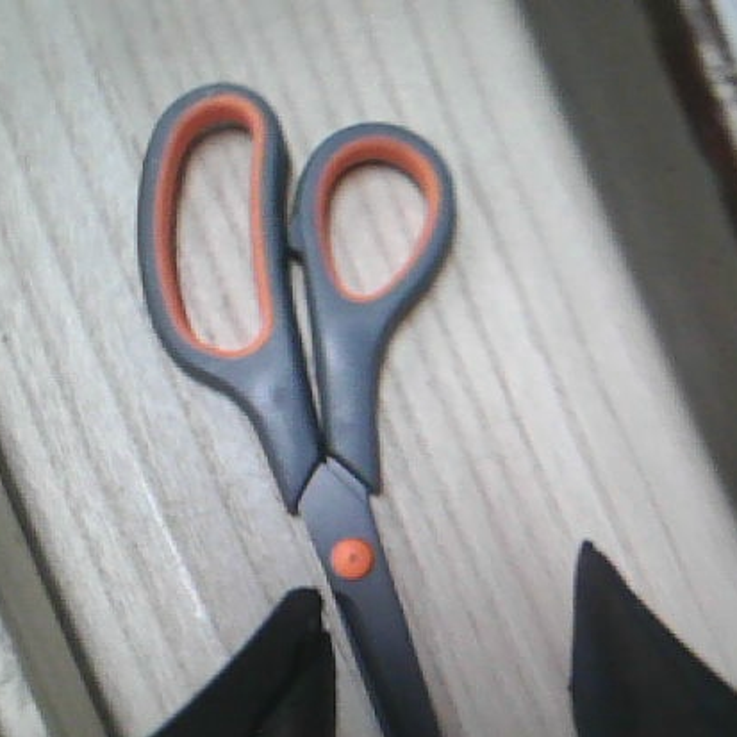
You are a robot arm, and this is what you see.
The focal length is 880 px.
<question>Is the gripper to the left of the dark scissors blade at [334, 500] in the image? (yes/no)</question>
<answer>no</answer>
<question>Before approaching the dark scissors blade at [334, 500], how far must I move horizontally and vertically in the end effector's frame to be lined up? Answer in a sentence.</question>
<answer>It's 3.0 centimetres to the left and 2.4 centimetres down in the gripper's frame.</answer>
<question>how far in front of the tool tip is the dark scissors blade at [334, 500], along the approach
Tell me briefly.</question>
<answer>9.2 centimetres in the pointing direction.</answer>
